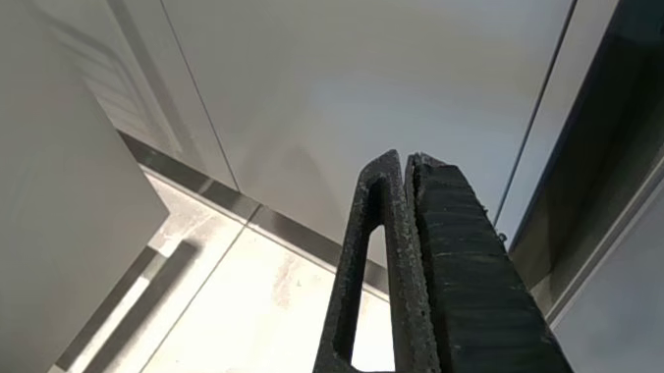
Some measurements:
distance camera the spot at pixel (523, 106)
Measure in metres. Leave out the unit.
0.430
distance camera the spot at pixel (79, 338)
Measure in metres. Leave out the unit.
0.865
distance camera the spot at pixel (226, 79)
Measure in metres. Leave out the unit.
0.608
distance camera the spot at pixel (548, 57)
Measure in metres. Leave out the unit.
0.383
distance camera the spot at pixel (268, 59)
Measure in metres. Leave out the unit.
0.541
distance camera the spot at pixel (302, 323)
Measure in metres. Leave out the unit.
0.870
